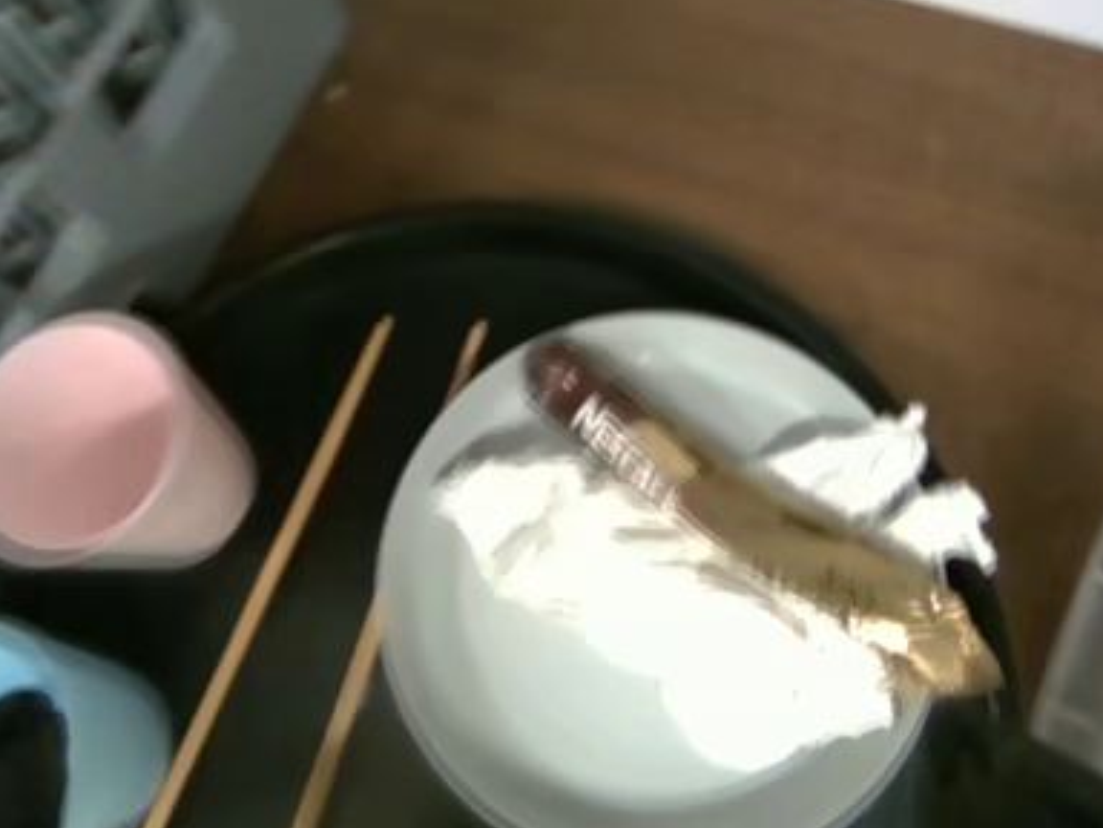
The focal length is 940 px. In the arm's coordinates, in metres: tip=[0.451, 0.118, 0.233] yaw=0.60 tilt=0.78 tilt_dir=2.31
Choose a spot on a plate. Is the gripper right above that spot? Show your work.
Plate: pixel (555, 746)
Going straight down, the gripper lands at: (589, 739)
Error right in the picture ≈ -0.011 m
Error up in the picture ≈ -0.002 m
Picture right, in the arm's axes = (cos(yaw), sin(yaw)) = (cos(0.60), sin(0.60)) = (0.825, 0.565)
Picture up, in the arm's axes = (-sin(yaw), cos(yaw)) = (-0.565, 0.825)
Move = error right · picture right + error up · picture up = -0.011 · (0.825, 0.565) + (-0.002) · (-0.565, 0.825) = (-0.008, -0.008) m
Target = tip + move = (0.451, 0.118) + (-0.008, -0.008) = (0.443, 0.110) m
Length of the move = √((-0.008)² + (-0.008)²) = 0.011 m
Lined up (within 0.02 m)? 0.011 < 0.02, so yes
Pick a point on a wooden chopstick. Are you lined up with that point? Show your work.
Wooden chopstick: pixel (357, 386)
Going straight down, the gripper lands at: (589, 739)
Error right in the picture ≈ -0.086 m
Error up in the picture ≈ 0.131 m
Picture right, in the arm's axes = (cos(yaw), sin(yaw)) = (cos(0.60), sin(0.60)) = (0.825, 0.565)
Picture up, in the arm's axes = (-sin(yaw), cos(yaw)) = (-0.565, 0.825)
Move = error right · picture right + error up · picture up = -0.086 · (0.825, 0.565) + 0.131 · (-0.565, 0.825) = (-0.145, 0.059) m
Target = tip + move = (0.451, 0.118) + (-0.145, 0.059) = (0.306, 0.177) m
Length of the move = √((-0.145)² + 0.059²) = 0.157 m
Lined up (within 0.02 m)? 0.157 ≥ 0.02, so no
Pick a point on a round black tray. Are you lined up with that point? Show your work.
Round black tray: pixel (524, 268)
Going straight down, the gripper lands at: (589, 739)
Error right in the picture ≈ -0.020 m
Error up in the picture ≈ 0.177 m
Picture right, in the arm's axes = (cos(yaw), sin(yaw)) = (cos(0.60), sin(0.60)) = (0.825, 0.565)
Picture up, in the arm's axes = (-sin(yaw), cos(yaw)) = (-0.565, 0.825)
Move = error right · picture right + error up · picture up = -0.020 · (0.825, 0.565) + 0.177 · (-0.565, 0.825) = (-0.117, 0.135) m
Target = tip + move = (0.451, 0.118) + (-0.117, 0.135) = (0.334, 0.253) m
Length of the move = √((-0.117)² + 0.135²) = 0.179 m
Lined up (within 0.02 m)? 0.179 ≥ 0.02, so no
